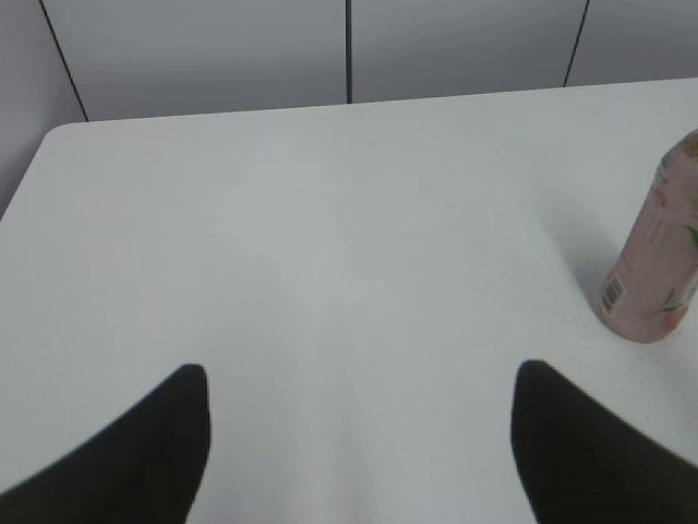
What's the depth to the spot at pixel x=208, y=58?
around 748 millimeters
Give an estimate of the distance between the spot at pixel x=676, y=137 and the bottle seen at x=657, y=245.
around 374 millimeters
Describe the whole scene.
A mostly empty white table stands in front of gray panels with dark seams between them. A pink can with printed designs stands on the right side, partly cut off by the edge of the photo. Two dark gripper fingers reach in from the bottom.
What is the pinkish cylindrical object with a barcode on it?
It looks like a drink can.
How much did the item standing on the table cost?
I can't tell its price from the photo.
